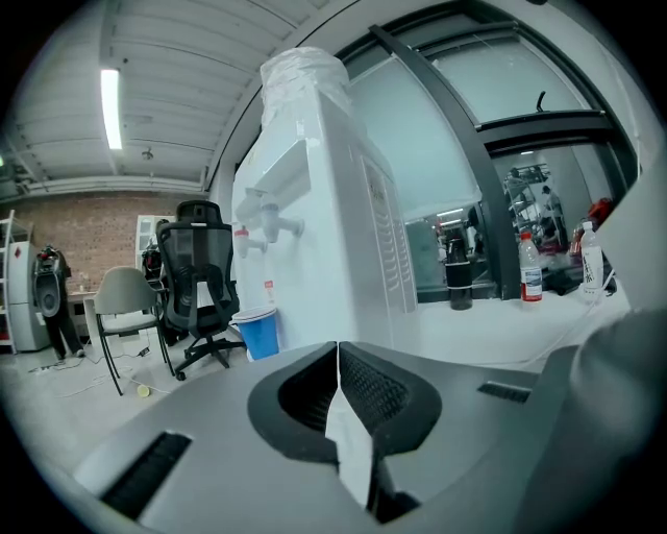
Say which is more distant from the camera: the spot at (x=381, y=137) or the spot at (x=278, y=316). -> the spot at (x=381, y=137)
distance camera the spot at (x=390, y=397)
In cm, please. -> roughly 6.0 cm
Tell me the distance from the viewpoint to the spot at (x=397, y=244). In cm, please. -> roughly 26.7 cm
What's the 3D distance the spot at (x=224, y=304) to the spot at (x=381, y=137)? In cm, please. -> roughly 142.8 cm
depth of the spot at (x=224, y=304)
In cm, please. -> roughly 91.1 cm
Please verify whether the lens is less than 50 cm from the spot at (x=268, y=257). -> yes
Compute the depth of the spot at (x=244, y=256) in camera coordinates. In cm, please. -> roughly 24.7 cm
